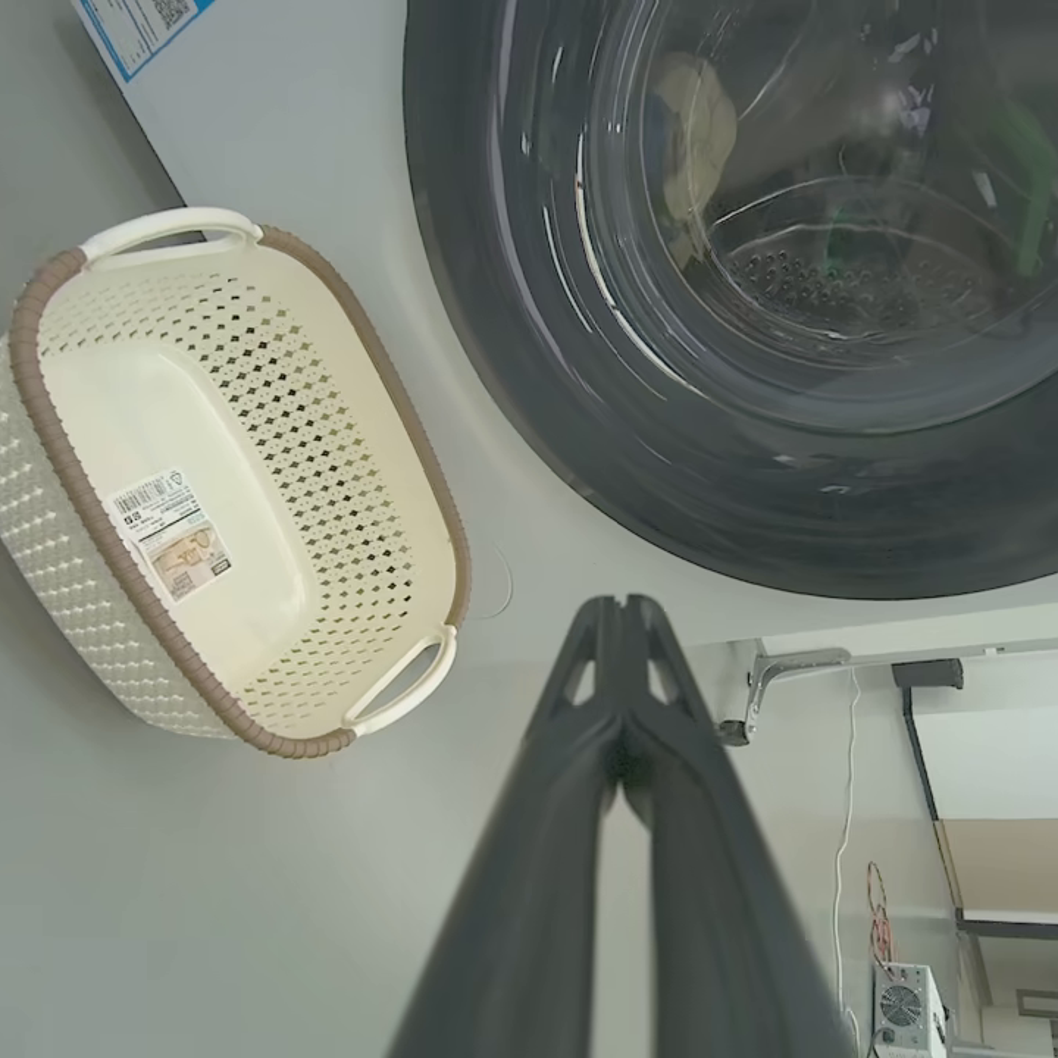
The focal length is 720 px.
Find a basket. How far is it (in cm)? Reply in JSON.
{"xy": [202, 468], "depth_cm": 51.7}
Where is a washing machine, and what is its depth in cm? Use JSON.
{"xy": [927, 310], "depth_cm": 40.6}
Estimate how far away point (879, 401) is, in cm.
42.6
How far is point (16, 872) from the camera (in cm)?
37.8
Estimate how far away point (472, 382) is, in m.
0.490
